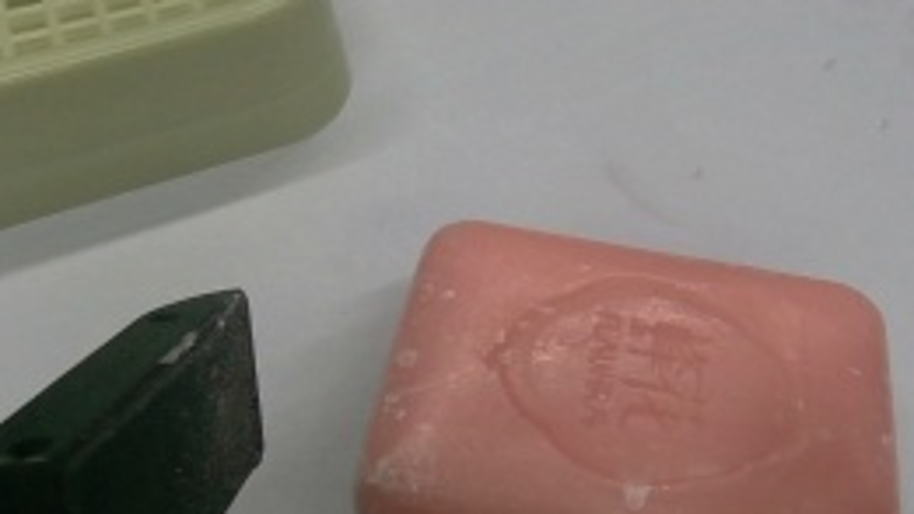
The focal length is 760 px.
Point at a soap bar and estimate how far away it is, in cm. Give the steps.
Pixel: (632, 445)
Edges: (388, 375), (894, 471)
Span in pixels = sqrt((894 - 388)^2 + (471 - 375)^2) = 515 px
Physical span: about 7.5 cm
Depth = focal length * physical span / span in pixels = 760 * 7.5 / 515 = 11.1 cm
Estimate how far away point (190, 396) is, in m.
0.08
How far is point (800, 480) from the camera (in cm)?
10.7
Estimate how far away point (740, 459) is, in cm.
10.8
